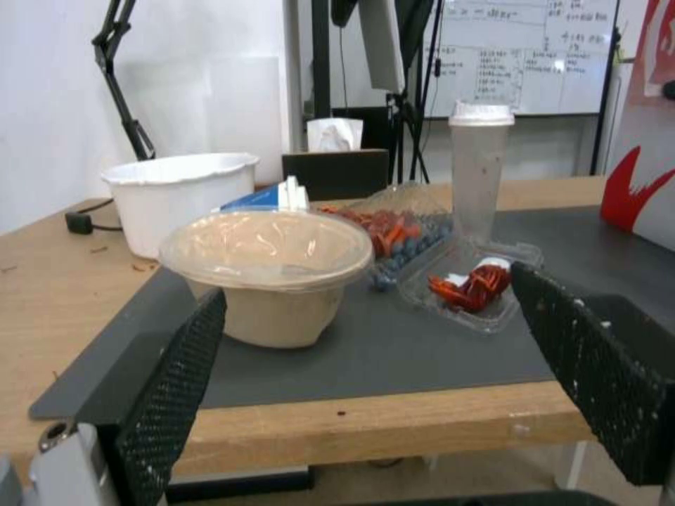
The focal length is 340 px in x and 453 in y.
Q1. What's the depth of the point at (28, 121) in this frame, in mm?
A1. 779 millimeters

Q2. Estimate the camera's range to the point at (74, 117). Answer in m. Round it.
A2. 0.78 meters

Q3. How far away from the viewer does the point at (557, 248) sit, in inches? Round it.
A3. 19 inches

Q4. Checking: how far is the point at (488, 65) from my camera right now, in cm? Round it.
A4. 253 centimeters

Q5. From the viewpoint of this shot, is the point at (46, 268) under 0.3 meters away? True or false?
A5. false

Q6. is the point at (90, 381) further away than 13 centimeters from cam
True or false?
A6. true

